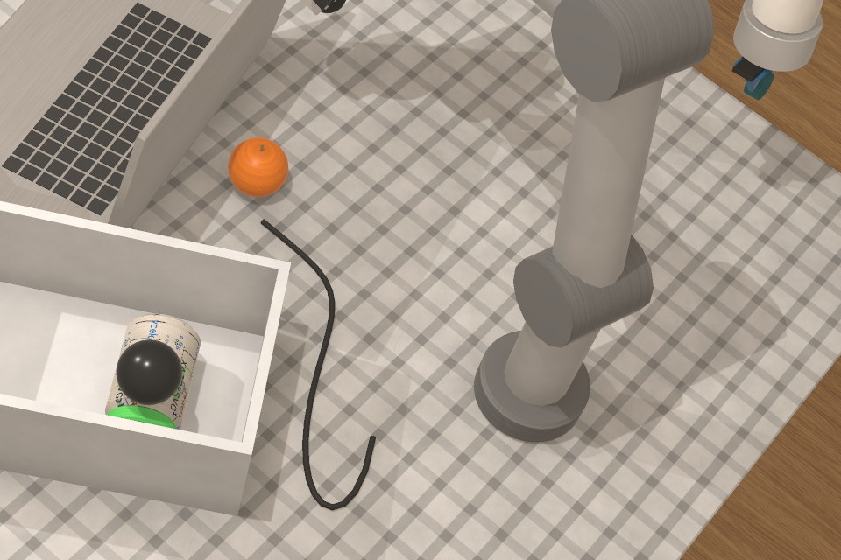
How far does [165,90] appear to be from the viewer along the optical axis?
1.70 meters

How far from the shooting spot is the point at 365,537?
1474 mm

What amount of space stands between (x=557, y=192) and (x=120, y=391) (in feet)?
1.79

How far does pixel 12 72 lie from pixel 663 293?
27.89 inches

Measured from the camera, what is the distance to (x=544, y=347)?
4.822ft

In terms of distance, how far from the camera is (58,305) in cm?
154.1

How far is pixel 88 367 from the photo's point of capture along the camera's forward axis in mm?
1511

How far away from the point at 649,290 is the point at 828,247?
42.9 cm

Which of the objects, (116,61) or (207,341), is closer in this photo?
(207,341)

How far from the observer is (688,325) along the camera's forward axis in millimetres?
1676

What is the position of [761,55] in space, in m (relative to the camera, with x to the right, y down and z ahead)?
(0.330, -0.217, 1.577)

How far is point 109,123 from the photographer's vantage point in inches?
65.27

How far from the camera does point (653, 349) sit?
1.65m

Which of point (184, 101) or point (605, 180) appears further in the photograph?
point (184, 101)

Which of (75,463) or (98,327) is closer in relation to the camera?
(75,463)

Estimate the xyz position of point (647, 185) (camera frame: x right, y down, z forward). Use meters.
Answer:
(0.247, -0.103, 1.770)

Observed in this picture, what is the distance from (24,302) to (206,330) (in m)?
0.17
